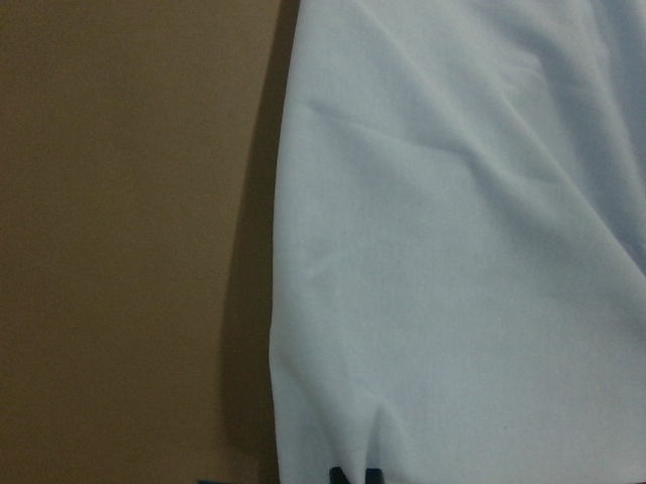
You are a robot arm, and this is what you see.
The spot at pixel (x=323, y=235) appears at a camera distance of 18.2 centimeters.
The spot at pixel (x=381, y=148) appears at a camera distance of 19.7 centimeters.
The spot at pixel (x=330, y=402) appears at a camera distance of 16.0 centimeters.
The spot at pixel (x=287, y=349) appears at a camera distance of 16.6 centimeters.
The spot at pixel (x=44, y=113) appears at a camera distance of 15.4 centimeters.
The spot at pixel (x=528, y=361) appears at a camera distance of 21.4 centimeters.
